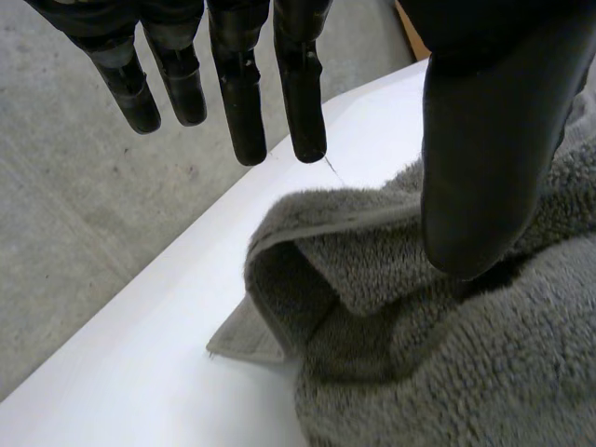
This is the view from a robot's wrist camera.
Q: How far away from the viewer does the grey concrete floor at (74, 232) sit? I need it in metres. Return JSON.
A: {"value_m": 0.544}
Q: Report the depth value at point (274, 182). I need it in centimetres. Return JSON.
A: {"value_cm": 63.5}
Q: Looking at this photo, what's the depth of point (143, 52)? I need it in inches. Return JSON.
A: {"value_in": 25.0}
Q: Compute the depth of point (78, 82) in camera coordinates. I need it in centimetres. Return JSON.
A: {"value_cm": 56.1}
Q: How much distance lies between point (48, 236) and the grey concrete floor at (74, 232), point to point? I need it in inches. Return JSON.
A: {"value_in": 1.3}
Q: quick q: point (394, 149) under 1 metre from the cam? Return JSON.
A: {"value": true}
